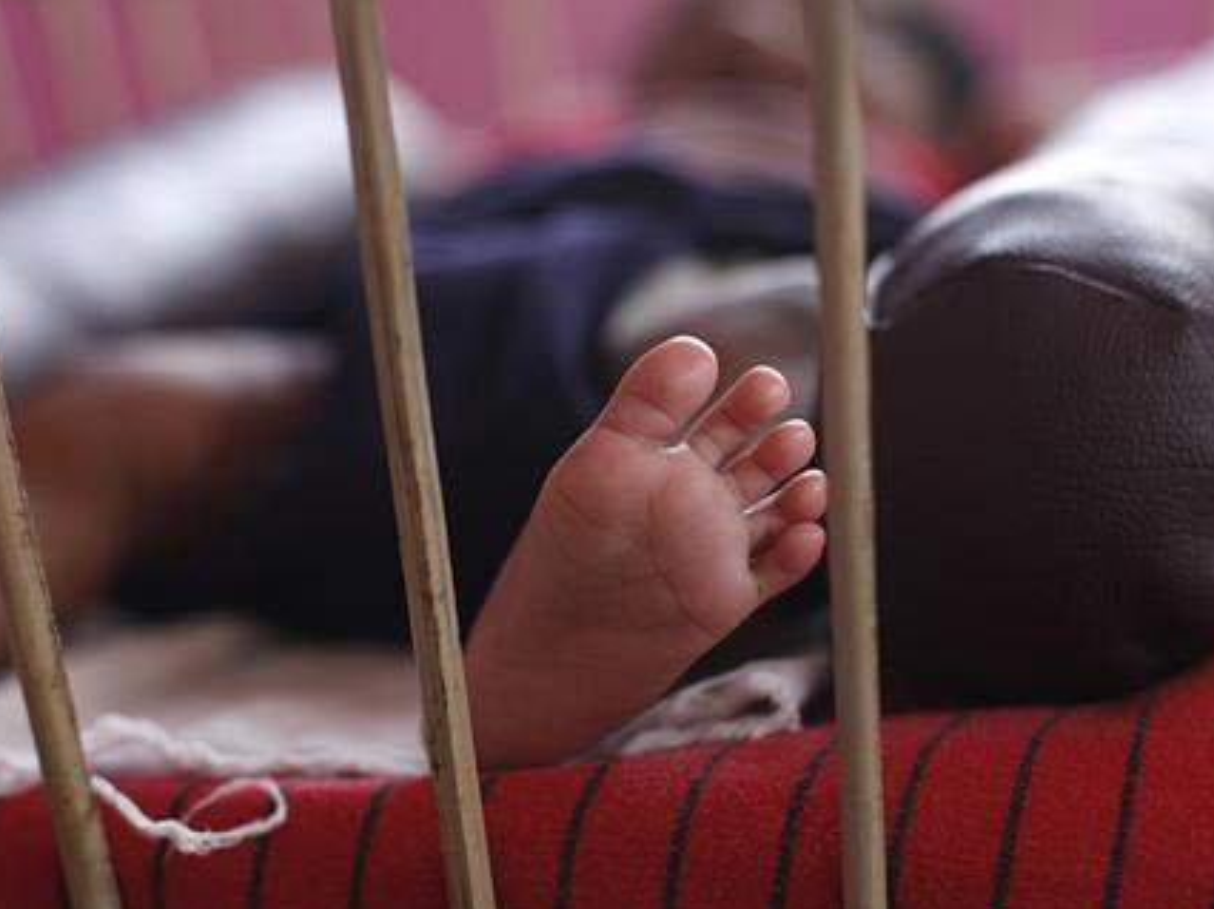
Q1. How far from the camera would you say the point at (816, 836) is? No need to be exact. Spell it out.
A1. fifty-one centimetres

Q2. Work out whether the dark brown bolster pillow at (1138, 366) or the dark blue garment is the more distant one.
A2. the dark blue garment

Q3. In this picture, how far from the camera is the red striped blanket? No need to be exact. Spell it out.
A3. fifty-one centimetres

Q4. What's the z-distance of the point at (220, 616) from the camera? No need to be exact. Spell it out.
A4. seventy-six centimetres

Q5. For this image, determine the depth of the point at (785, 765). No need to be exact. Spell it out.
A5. fifty-three centimetres

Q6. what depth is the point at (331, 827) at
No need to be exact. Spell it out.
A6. fifty-four centimetres

